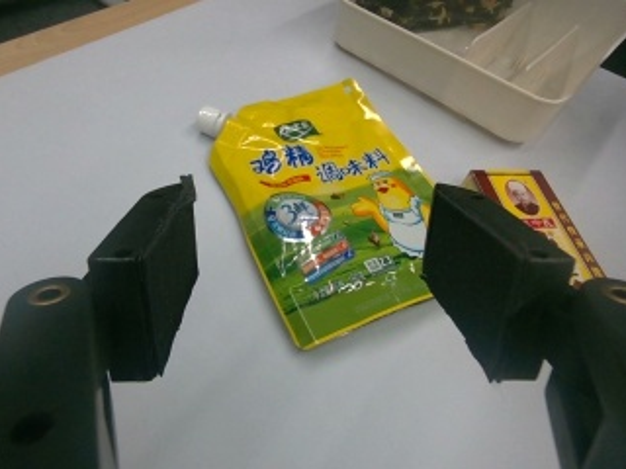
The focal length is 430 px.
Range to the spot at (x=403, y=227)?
Around 27.5 centimetres.
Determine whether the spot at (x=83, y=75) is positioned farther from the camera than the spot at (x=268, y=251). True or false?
True
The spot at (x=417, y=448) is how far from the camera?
21.7 centimetres.
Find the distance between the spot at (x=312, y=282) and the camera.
Roughly 24.3 centimetres from the viewpoint.
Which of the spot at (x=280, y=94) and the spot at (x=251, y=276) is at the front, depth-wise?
Pretty sure it's the spot at (x=251, y=276).
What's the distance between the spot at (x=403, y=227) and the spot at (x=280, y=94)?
17.4 centimetres
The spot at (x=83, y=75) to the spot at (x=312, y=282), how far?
I get 26.8 centimetres.
